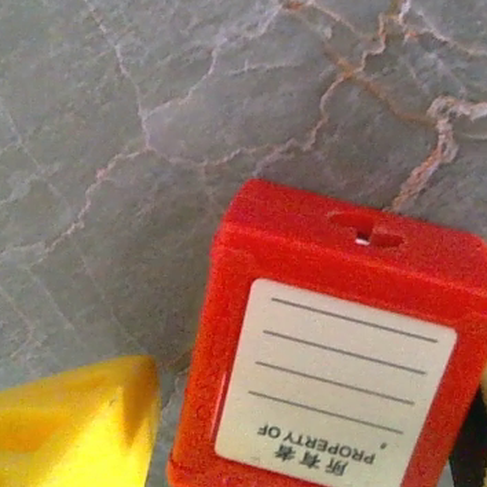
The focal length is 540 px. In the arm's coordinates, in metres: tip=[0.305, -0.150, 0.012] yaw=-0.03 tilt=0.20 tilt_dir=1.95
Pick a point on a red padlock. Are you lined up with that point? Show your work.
Red padlock: pixel (336, 365)
Spot straight below the gripper: (294, 380)
Error right in the picture: about 0.008 m
Error up in the picture: about 0.016 m
Picture right, in the arm's axes = (cos(yaw), sin(yaw)) = (cos(-0.03), sin(-0.03)) = (1.000, -0.030)
Picture up, in the arm's axes = (-sin(yaw), cos(yaw)) = (0.030, 1.000)
Move = error right * picture right + error up * picture up = 0.008 * (1.000, -0.030) + 0.016 * (0.030, 1.000) = (0.008, 0.016) m
Goal = tip + move = (0.305, -0.150) + (0.008, 0.016) = (0.313, -0.134) m
Length of the move = sqrt(0.008^2 + 0.016^2) = 0.018 m
Lined up (within 0.02 m)? 0.018 < 0.02, so yes
